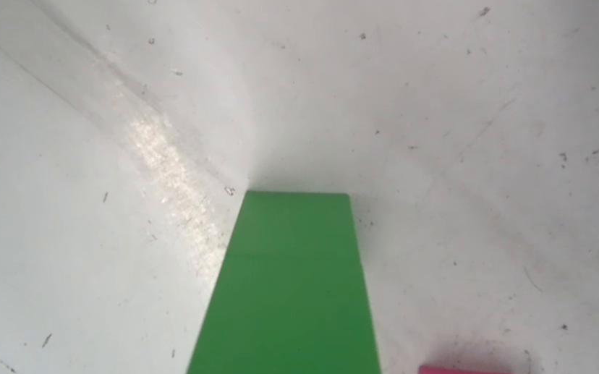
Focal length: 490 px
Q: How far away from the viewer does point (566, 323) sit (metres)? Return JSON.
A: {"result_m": 0.160}
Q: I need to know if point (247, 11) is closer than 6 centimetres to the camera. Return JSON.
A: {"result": false}
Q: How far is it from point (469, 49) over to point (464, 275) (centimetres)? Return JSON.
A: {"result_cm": 6.5}
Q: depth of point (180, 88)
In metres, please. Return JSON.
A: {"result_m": 0.137}
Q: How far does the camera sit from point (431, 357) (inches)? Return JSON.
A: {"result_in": 6.5}
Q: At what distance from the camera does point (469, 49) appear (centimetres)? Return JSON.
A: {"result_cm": 13.2}
